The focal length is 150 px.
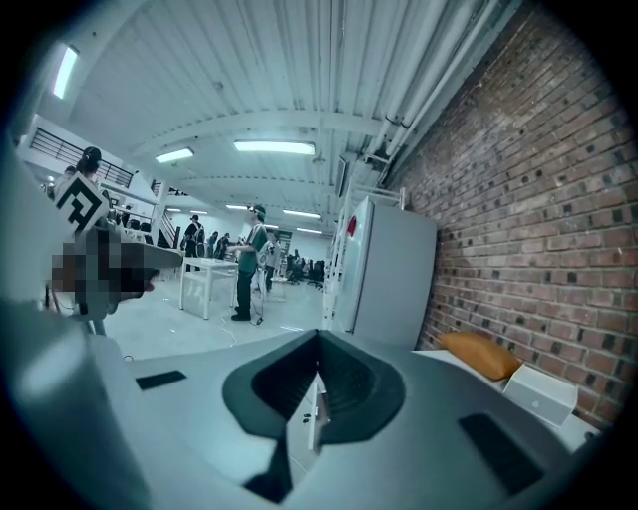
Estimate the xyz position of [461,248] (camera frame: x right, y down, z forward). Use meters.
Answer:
(0.830, -0.046, 0.721)

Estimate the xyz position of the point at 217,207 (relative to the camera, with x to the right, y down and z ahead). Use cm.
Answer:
(-311.6, -143.5, 380.6)

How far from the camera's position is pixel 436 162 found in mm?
989

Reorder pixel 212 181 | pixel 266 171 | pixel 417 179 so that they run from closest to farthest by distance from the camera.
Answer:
pixel 417 179 → pixel 266 171 → pixel 212 181

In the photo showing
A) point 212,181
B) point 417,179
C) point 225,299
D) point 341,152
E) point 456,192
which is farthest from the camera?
point 212,181

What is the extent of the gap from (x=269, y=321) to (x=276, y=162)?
294.7cm

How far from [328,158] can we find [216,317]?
3.157 meters

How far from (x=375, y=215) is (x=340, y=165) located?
1790 millimetres

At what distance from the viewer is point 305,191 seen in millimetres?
3558

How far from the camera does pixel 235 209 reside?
3863 millimetres

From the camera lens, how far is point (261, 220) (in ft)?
6.586

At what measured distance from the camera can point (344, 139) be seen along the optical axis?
75.74 inches

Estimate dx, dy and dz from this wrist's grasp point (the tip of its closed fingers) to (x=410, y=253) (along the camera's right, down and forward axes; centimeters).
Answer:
(55.5, -7.0, 76.8)

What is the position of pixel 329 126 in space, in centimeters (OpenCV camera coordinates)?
(7.3, -157.0, 148.0)

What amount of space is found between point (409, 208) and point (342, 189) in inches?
70.43

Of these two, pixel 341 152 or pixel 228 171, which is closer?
pixel 341 152

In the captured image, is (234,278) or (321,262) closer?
(234,278)

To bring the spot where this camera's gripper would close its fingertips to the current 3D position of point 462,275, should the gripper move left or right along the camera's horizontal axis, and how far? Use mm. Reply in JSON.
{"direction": "right", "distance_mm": 809}

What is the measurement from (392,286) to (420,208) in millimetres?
873

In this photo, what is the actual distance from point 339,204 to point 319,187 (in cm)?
75.1

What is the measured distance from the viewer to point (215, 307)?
83.30 inches

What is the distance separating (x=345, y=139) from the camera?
1.921m

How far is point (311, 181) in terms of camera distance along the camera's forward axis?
3325mm

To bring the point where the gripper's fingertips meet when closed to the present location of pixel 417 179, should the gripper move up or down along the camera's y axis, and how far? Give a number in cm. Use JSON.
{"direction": "up", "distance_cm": 84.1}

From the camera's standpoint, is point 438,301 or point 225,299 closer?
point 438,301

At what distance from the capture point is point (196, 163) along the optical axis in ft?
8.555

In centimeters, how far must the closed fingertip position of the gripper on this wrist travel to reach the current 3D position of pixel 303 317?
270.7
